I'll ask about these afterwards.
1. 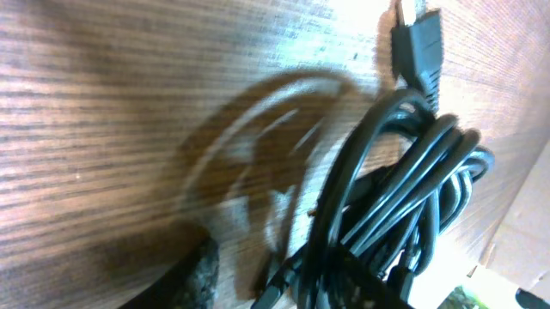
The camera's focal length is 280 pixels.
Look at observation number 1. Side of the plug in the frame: right.
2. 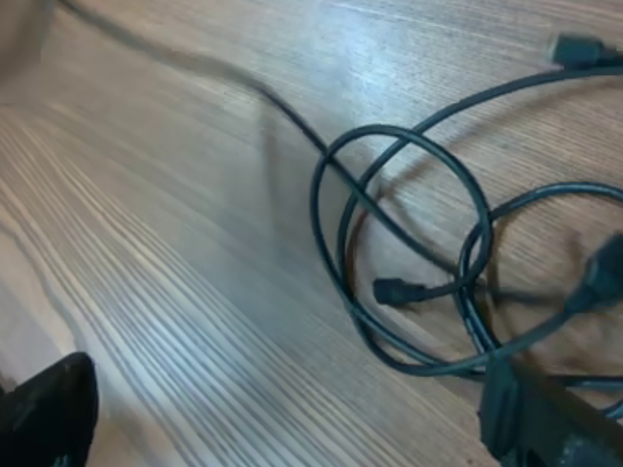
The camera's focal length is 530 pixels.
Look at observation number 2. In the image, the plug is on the right.
